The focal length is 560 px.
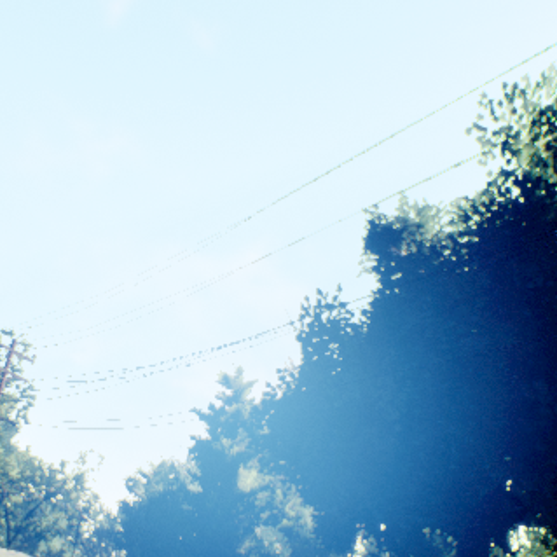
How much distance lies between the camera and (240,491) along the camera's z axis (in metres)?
43.6

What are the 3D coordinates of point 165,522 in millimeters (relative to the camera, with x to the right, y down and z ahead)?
(-12423, 27091, 57055)

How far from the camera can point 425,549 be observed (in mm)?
38096

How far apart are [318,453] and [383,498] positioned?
5958mm

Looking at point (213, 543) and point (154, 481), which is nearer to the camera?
point (213, 543)

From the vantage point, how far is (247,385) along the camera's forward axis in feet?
167

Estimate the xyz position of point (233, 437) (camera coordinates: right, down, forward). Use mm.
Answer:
(-4128, 14391, 47948)

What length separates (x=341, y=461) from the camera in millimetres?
31910

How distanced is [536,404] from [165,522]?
44929mm

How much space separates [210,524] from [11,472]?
27.4m

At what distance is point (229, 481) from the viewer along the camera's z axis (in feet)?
152

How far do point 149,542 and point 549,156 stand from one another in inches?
2049

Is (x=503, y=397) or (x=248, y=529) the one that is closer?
(x=503, y=397)

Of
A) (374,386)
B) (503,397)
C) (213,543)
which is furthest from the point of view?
(213,543)

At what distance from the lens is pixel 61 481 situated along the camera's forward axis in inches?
2450

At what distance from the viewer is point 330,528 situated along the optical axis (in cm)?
4078

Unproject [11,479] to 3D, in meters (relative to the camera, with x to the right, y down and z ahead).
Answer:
(-28.62, 21.74, 54.12)

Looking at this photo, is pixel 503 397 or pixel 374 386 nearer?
pixel 503 397

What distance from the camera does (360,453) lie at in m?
33.5

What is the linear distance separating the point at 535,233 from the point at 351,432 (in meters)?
15.1

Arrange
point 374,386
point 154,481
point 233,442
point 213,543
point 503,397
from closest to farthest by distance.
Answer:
1. point 503,397
2. point 374,386
3. point 213,543
4. point 233,442
5. point 154,481

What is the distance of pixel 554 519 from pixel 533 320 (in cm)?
928

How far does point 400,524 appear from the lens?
28.0m
